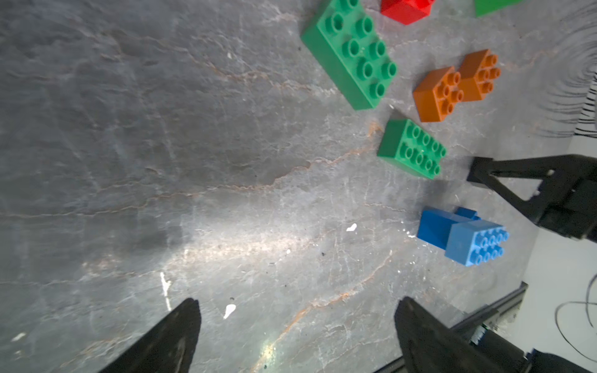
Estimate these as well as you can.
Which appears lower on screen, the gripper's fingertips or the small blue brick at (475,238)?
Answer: the gripper's fingertips
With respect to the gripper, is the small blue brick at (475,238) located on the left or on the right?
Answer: right
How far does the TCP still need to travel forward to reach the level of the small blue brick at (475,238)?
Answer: 8.5cm
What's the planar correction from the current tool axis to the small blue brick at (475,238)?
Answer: right: 16.1cm, down: 3.4cm
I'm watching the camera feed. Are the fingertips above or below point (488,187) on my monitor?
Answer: below
